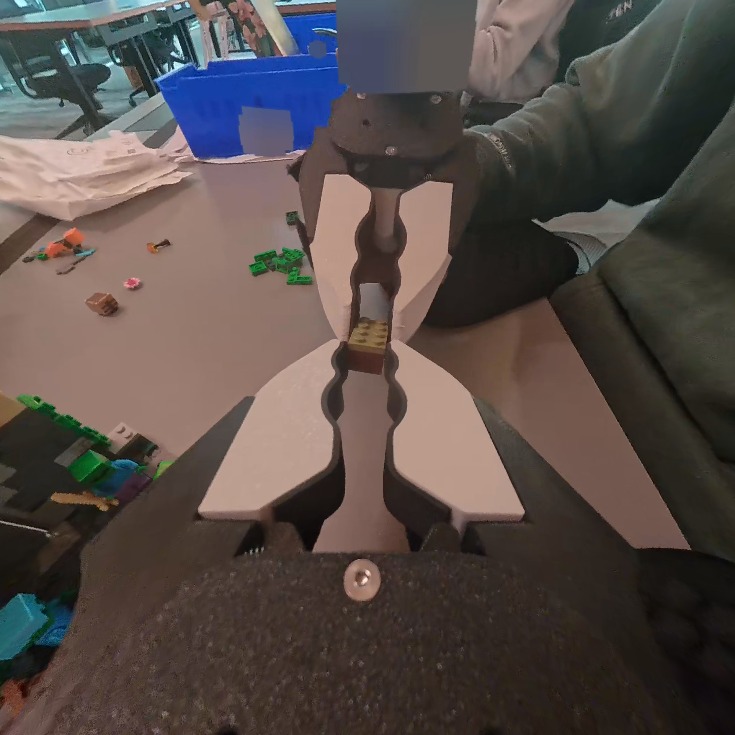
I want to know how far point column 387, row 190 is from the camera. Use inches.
Roughly 7.0 inches from the viewpoint.
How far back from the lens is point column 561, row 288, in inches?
I'd say 10.4 inches.
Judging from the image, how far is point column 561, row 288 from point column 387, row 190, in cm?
Around 17.9 centimeters, point to point.
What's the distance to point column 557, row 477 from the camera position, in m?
About 0.071 meters from the camera.
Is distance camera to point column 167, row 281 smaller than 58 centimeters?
yes
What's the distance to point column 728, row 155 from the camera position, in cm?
17.2 centimeters or so.
